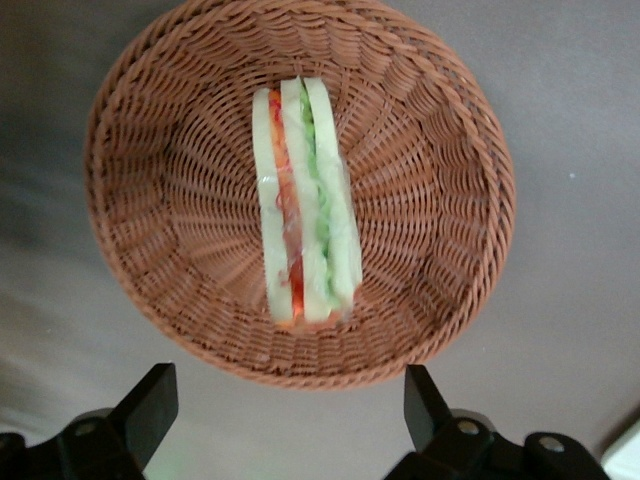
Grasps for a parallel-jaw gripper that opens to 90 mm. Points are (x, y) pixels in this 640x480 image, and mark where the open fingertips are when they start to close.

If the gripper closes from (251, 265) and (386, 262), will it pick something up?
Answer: Yes

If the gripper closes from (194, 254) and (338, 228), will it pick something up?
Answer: No

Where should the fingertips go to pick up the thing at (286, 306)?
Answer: [[255, 270], [372, 239]]

